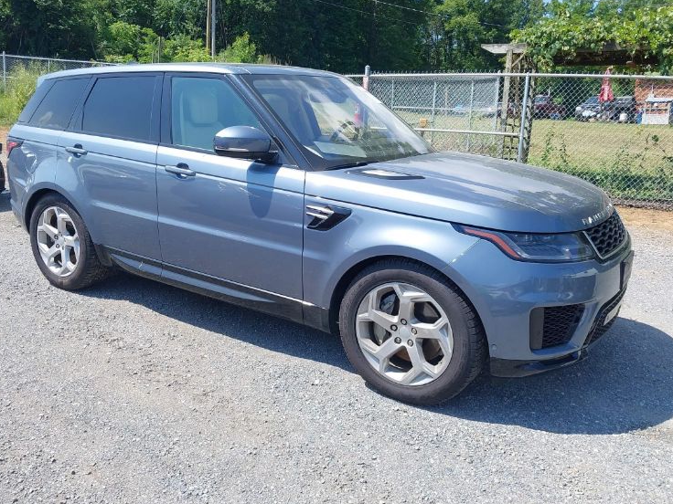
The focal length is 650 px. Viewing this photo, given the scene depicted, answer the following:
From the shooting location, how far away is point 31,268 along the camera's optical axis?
19.5 feet

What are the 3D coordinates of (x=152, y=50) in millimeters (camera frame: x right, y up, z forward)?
(-8982, 9828, 31244)

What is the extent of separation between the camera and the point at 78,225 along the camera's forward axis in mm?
5098

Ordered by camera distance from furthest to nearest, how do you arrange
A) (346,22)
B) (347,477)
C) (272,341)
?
(346,22) > (272,341) > (347,477)

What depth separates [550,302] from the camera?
3307mm

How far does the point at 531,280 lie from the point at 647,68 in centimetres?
897

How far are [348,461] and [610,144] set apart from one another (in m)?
9.54

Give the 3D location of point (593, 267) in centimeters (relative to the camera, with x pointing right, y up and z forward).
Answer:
(136, -8, 346)

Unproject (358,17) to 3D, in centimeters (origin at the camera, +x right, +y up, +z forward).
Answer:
(192, 2011, 5537)

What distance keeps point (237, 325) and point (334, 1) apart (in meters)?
52.0

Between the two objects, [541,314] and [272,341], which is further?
[272,341]

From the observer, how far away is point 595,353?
14.5 feet

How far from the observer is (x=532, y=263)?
10.8ft

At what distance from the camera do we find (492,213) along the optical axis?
337 centimetres

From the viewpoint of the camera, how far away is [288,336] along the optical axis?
461 cm

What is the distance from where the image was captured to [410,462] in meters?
3.13

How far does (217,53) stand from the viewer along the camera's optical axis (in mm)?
38667

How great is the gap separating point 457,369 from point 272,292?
127 cm

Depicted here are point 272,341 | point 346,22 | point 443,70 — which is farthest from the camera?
point 443,70

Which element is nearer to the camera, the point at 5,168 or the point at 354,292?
the point at 354,292

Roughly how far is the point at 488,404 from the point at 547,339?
21.9 inches

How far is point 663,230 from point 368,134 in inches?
215

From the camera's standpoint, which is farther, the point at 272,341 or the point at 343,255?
the point at 272,341
